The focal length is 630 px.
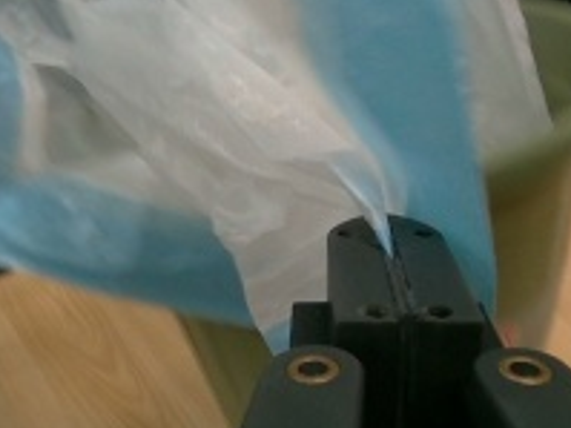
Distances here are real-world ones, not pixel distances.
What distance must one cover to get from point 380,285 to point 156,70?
0.083 m

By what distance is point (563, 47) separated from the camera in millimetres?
263

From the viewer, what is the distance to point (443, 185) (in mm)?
109

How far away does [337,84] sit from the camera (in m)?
0.124

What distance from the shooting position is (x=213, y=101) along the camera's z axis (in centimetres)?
13.8

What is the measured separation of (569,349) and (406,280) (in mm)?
318

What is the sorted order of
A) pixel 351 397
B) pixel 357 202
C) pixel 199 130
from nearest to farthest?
pixel 351 397, pixel 357 202, pixel 199 130

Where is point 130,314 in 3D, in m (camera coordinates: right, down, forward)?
(-0.113, 0.074, 0.465)

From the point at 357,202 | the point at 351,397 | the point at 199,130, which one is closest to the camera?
the point at 351,397

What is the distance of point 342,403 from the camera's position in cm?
6.3

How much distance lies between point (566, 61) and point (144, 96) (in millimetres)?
197

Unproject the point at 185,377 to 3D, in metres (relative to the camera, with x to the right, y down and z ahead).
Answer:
(-0.063, 0.104, 0.397)

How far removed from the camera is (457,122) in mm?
107

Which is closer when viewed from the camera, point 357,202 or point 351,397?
point 351,397

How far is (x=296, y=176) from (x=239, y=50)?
3.2cm

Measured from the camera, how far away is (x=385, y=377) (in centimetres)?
7.7

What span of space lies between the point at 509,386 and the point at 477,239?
4.3cm

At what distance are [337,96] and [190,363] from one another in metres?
0.315

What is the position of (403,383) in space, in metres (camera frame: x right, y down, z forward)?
(0.015, 0.021, 0.077)

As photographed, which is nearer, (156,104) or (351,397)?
(351,397)

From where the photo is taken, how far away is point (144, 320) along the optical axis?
455mm

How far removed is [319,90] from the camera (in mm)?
127
